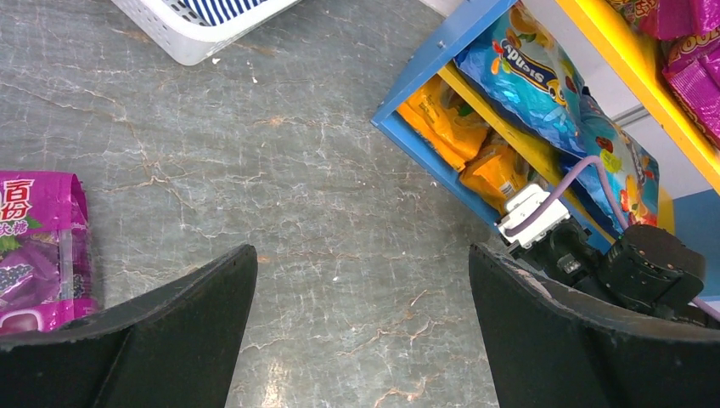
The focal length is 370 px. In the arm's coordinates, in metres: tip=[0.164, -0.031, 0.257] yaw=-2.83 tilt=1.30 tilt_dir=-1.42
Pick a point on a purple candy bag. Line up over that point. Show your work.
Purple candy bag: pixel (46, 268)
Spot straight below the gripper: (233, 308)
Gap right in the image ≈ -0.137 m
Gap up in the image ≈ 0.015 m
Image right, in the arm's axes = (cos(yaw), sin(yaw)) = (cos(-2.83), sin(-2.83)) = (-0.952, -0.307)
Image up, in the arm's axes = (-sin(yaw), cos(yaw)) = (0.307, -0.952)
Move = gap right × image right + gap up × image up = -0.137 × (-0.952, -0.307) + 0.015 × (0.307, -0.952) = (0.135, 0.028) m
New position = tip + move = (0.164, -0.031) + (0.135, 0.028) = (0.299, -0.003) m
Length of the move = √(0.135² + 0.028²) = 0.138 m
Lined up before the move (within 0.02 m)? 0.138 ≥ 0.02, so no
